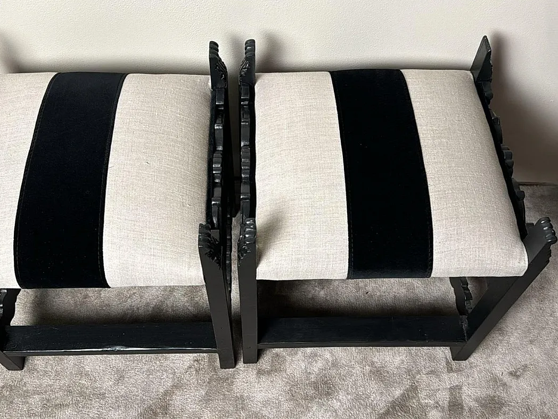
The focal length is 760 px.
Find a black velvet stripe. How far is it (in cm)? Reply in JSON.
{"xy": [67, 183], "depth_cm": 124.6}
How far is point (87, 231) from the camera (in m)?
1.213
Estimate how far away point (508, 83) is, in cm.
146.4
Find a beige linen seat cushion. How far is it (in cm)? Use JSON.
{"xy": [131, 186], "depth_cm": 123.8}
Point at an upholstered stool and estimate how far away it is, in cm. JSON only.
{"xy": [80, 204], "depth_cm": 122.8}
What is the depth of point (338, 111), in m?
1.304
